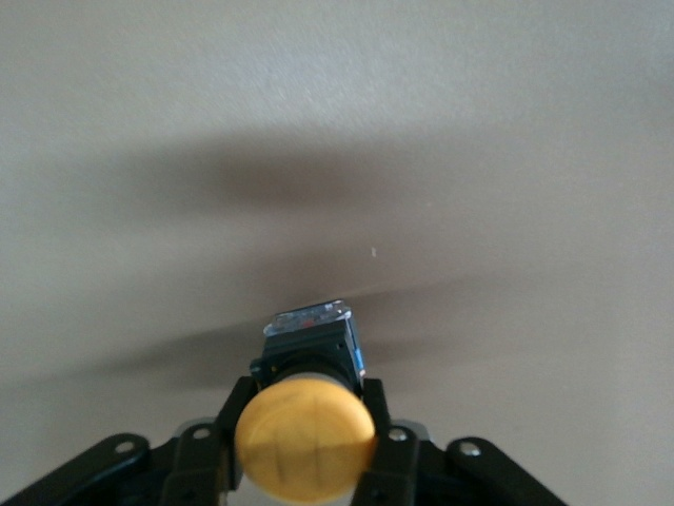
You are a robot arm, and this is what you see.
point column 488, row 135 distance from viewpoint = 16.8 cm.
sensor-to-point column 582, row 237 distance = 18.3 cm.
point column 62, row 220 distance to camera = 16.3 cm.
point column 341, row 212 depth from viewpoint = 17.1 cm.
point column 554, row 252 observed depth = 18.4 cm.
